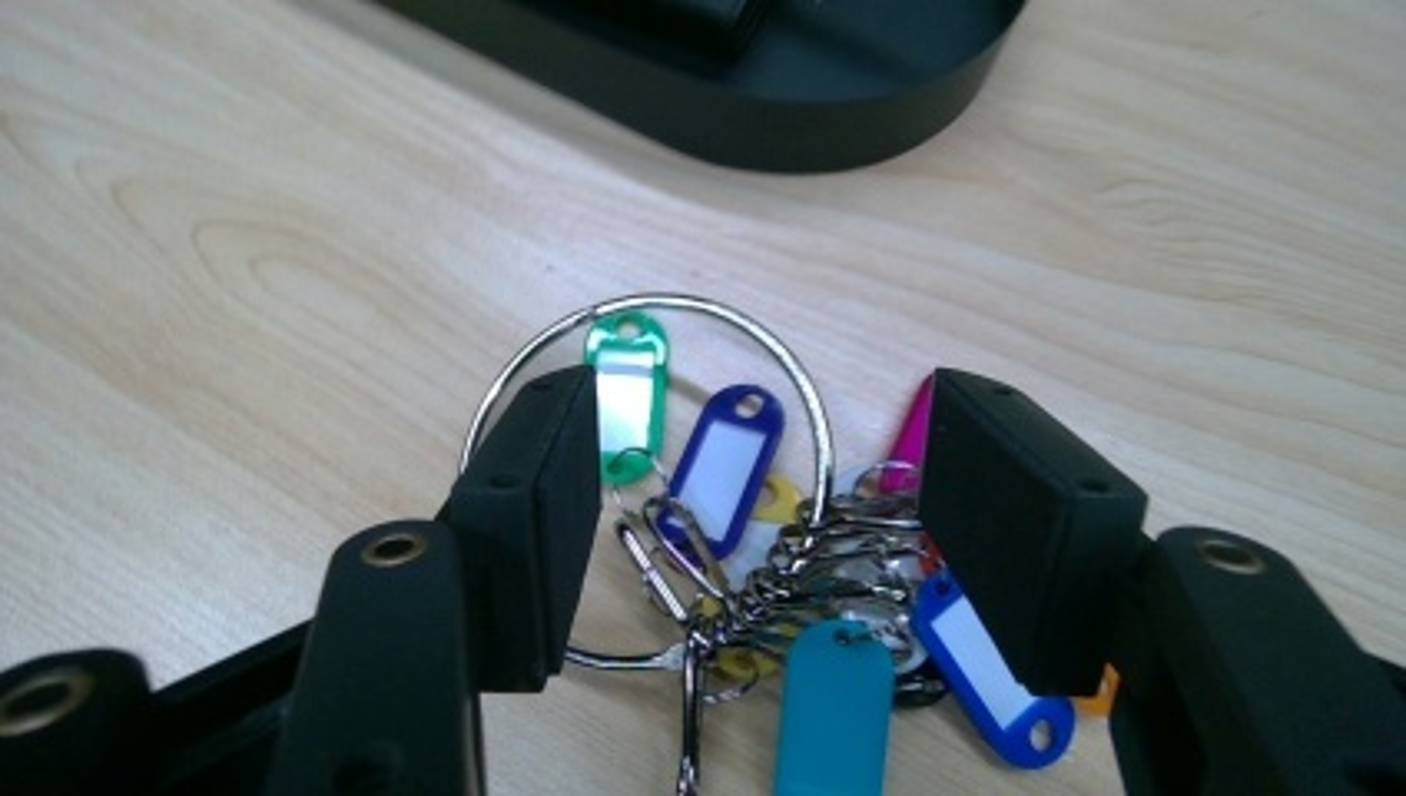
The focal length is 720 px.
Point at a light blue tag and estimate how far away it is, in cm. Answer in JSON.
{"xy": [837, 691], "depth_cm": 14.5}
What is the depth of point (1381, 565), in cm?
17.8
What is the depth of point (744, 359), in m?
0.192
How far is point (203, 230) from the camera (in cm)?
20.0
